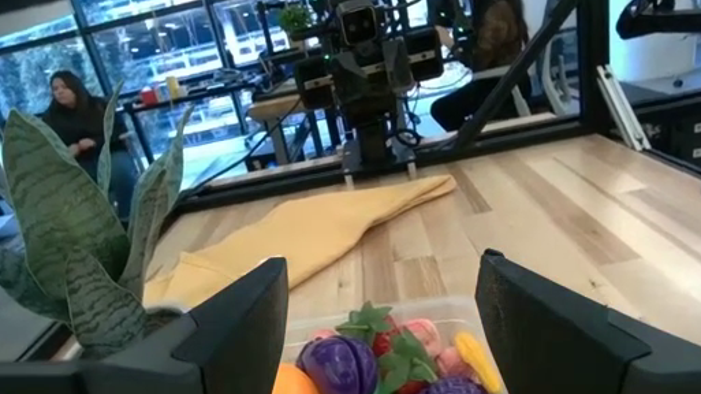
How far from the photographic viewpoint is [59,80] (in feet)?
9.45

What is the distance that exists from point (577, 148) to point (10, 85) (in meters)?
5.10

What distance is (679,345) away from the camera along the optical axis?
6.3cm

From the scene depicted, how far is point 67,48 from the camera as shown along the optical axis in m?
4.08

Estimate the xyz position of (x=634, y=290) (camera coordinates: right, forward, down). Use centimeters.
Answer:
(23.3, 36.6, 7.7)

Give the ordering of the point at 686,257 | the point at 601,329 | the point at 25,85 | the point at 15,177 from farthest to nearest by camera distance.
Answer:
the point at 25,85
the point at 686,257
the point at 15,177
the point at 601,329

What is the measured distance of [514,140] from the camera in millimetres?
742

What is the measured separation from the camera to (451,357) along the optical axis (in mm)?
296

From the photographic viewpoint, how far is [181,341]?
64 millimetres

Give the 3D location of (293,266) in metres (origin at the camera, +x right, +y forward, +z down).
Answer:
(-0.066, 0.503, 0.079)

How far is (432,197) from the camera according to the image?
616 millimetres

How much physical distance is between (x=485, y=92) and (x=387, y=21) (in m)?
1.88

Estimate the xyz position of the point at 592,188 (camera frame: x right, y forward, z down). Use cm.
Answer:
(30.0, 55.5, -1.1)

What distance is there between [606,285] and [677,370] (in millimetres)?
372

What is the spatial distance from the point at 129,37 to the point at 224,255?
169.64 inches

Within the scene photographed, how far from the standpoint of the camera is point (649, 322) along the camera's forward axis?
331 millimetres

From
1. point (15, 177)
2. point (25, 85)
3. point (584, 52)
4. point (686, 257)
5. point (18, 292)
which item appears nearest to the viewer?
point (15, 177)

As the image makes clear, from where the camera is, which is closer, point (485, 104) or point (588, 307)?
point (588, 307)

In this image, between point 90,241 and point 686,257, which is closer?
point 90,241

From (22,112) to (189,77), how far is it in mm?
4345

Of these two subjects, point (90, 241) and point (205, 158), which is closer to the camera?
point (90, 241)

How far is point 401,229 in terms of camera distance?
0.56 m

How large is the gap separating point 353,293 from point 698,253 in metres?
0.31
